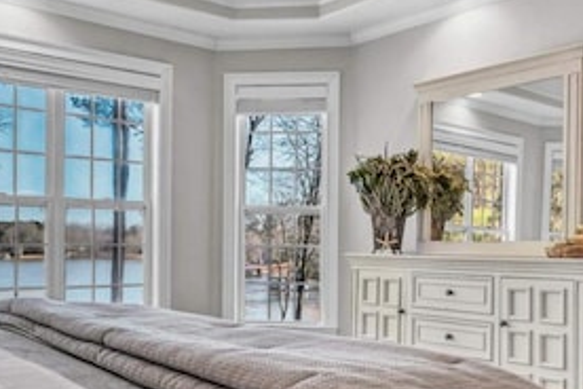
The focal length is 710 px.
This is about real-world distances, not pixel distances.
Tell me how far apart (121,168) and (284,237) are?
3.92ft

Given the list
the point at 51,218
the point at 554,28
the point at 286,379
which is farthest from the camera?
the point at 51,218

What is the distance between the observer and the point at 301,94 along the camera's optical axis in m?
4.93

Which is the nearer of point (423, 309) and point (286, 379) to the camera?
point (286, 379)

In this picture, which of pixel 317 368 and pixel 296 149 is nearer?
pixel 317 368

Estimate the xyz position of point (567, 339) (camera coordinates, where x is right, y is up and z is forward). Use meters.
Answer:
(1.23, -0.65, 3.07)

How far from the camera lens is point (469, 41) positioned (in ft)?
13.6

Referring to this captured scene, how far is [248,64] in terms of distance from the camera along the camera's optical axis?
16.5 feet

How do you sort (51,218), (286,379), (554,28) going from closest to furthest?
(286,379), (554,28), (51,218)

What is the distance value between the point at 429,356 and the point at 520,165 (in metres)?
2.50

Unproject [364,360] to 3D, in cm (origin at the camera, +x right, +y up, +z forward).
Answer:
(15, -33, 139)

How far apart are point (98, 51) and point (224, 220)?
1378 millimetres

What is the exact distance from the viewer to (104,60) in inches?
178

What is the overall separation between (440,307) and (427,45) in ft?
5.50

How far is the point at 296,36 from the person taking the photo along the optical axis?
4.93 m

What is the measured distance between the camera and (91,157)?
4568mm

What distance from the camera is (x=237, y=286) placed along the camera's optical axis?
4.93m

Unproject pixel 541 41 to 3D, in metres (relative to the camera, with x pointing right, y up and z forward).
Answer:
(1.33, 0.80, 3.75)

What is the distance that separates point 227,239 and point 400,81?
160cm

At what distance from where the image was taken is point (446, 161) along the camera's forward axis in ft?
13.7

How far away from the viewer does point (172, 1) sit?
4.37m

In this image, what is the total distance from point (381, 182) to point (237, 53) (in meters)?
1.53

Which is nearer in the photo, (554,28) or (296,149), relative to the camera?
(554,28)
